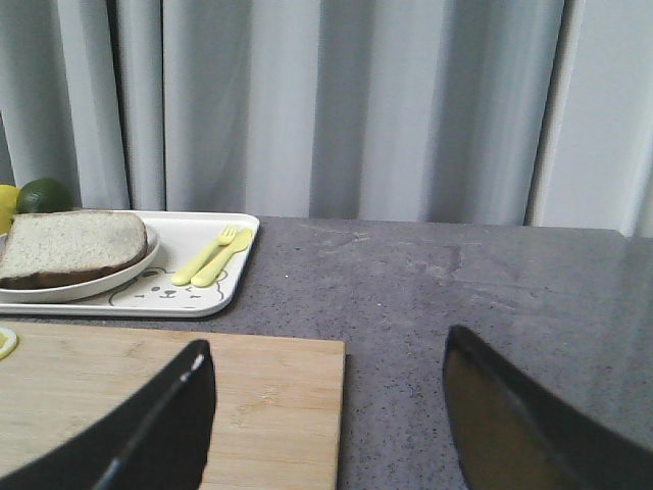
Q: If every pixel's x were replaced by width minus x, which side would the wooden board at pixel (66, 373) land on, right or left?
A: right
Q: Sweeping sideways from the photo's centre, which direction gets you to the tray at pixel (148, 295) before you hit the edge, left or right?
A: left
